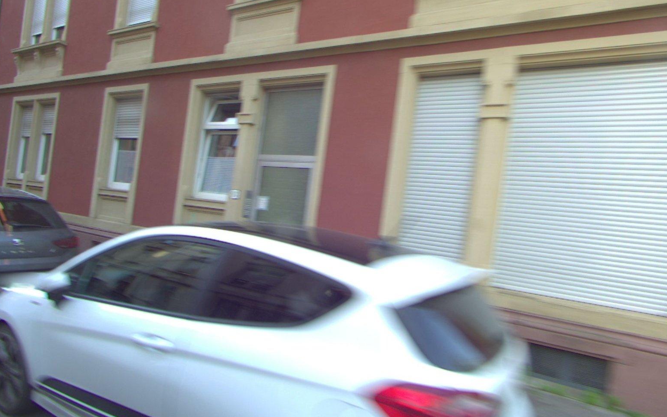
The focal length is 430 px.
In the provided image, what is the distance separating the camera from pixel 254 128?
7.21m

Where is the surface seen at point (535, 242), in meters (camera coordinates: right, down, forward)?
(2.36, 0.38, 4.95)

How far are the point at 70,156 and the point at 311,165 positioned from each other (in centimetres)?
666

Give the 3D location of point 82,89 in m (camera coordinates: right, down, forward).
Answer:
(-5.80, -2.62, 10.00)

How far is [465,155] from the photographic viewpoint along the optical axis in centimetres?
545

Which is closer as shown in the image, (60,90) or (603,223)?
(603,223)

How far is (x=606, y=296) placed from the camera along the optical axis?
451 cm

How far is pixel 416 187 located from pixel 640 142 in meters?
2.48

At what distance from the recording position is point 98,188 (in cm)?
919

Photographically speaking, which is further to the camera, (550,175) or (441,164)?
(441,164)

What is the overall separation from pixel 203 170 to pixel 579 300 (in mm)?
6462

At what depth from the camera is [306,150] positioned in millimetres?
6734

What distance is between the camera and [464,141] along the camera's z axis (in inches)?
217

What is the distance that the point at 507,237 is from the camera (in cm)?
509

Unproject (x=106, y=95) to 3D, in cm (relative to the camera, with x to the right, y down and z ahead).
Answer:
(-495, -237, 943)

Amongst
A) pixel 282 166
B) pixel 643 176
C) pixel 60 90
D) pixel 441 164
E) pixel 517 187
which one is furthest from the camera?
pixel 60 90

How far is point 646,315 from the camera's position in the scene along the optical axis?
4234 mm

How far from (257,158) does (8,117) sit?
29.6 feet

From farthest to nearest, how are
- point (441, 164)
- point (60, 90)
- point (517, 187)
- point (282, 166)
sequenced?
point (60, 90), point (282, 166), point (441, 164), point (517, 187)

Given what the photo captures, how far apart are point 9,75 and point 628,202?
578 inches

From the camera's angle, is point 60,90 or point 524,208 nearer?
point 524,208

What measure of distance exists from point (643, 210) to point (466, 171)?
1.90 metres

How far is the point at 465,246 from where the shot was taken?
524cm
